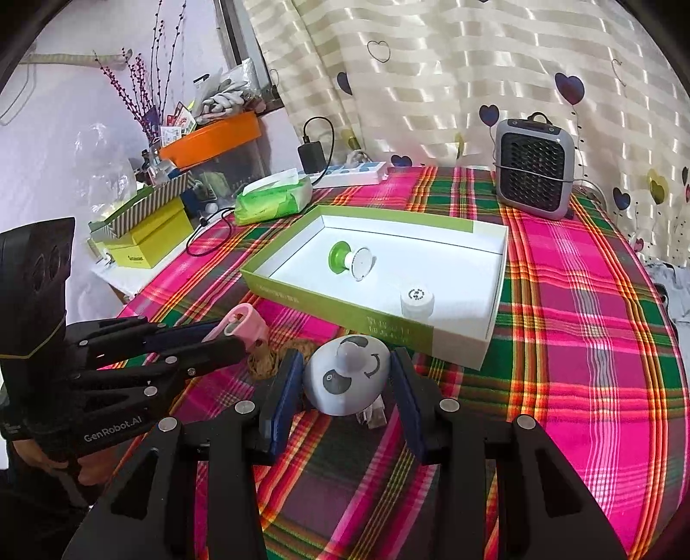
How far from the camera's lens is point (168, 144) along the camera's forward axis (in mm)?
490

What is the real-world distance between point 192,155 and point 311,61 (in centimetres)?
33.7

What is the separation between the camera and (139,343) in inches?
5.36

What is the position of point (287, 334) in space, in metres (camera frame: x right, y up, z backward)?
(-0.049, -0.040, -0.228)

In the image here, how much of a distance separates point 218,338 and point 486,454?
5.70 inches

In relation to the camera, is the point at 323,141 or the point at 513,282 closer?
the point at 513,282

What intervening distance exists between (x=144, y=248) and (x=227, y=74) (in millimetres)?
485

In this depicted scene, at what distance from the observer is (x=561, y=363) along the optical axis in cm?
14.1

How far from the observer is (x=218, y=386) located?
0.199 metres

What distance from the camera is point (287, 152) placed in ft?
2.064

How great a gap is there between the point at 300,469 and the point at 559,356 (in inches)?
7.88

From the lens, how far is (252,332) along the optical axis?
16.2 cm

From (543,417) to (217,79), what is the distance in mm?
788

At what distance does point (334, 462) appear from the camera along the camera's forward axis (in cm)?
13.9

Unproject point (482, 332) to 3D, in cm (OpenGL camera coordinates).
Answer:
(10.7, -3.3, -18.3)

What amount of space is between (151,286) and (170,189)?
0.210 meters

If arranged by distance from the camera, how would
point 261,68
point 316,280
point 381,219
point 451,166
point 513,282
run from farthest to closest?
1. point 261,68
2. point 451,166
3. point 381,219
4. point 316,280
5. point 513,282

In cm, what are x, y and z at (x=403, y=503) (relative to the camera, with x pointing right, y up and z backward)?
(3.4, -12.0, -11.0)

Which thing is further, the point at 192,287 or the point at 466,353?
the point at 192,287

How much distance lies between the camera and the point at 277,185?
42.8cm

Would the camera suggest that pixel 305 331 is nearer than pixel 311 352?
No

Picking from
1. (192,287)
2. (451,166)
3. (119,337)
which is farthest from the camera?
(451,166)

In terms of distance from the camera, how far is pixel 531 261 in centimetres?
22.9
